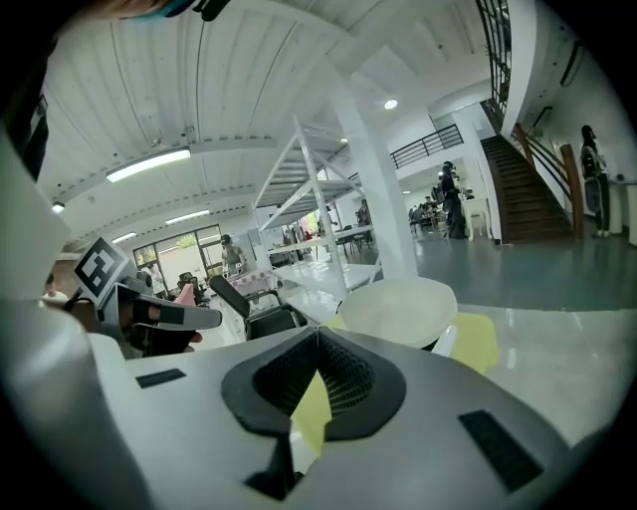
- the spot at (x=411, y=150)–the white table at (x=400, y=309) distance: 21.7 feet.
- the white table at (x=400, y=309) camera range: 1.3 feet.
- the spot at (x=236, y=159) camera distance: 7.8 feet.
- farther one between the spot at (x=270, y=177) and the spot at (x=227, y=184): The spot at (x=227, y=184).
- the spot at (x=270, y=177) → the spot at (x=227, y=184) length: 8.2 feet.
